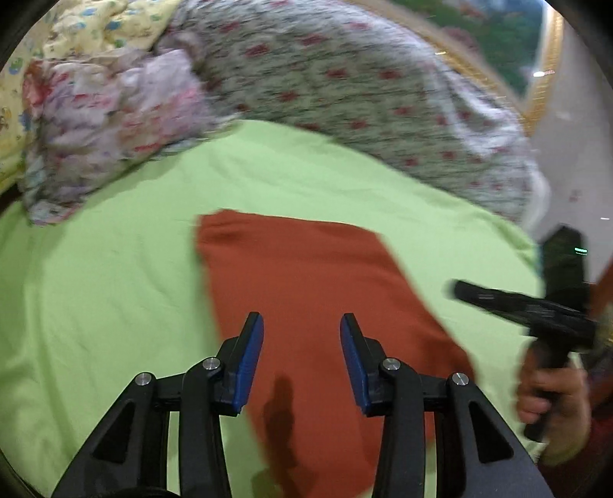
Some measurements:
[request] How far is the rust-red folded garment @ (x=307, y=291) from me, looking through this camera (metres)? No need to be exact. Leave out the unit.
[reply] 0.22
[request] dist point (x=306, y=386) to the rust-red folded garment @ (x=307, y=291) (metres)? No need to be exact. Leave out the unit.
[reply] 0.09
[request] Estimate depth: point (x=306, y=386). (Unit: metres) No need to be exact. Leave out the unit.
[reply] 0.15
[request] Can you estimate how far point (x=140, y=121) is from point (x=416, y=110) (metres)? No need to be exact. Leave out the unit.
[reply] 0.56
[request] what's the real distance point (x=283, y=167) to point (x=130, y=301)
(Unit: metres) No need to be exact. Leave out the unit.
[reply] 0.34
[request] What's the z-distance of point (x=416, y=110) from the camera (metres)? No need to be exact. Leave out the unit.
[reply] 0.45
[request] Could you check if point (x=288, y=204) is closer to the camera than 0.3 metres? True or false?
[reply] False.
